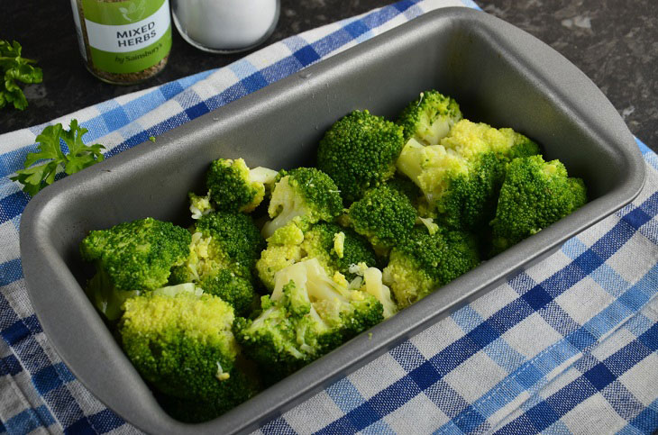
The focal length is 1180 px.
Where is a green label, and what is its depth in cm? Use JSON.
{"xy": [132, 57], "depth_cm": 61.9}
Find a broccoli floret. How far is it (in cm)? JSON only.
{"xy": [304, 318], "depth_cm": 49.1}
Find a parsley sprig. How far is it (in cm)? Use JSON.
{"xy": [57, 157], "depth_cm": 56.7}
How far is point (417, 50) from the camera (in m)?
0.565
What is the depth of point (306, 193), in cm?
52.9
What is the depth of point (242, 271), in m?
0.528
